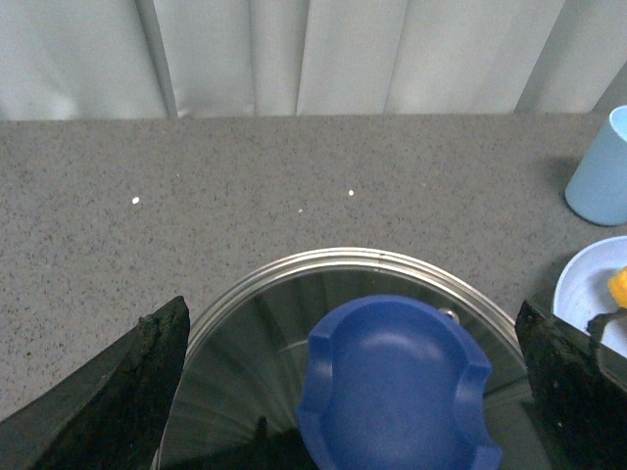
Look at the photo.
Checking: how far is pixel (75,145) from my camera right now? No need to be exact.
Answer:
0.37 metres
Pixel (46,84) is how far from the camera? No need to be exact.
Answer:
0.36 metres
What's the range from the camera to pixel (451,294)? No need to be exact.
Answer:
0.18 metres
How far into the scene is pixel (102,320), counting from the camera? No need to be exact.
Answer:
0.26 metres
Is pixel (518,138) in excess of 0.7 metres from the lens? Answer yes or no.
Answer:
no
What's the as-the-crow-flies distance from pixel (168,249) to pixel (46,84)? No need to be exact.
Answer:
0.22 metres
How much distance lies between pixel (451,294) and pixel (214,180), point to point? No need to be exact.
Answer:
0.24 metres
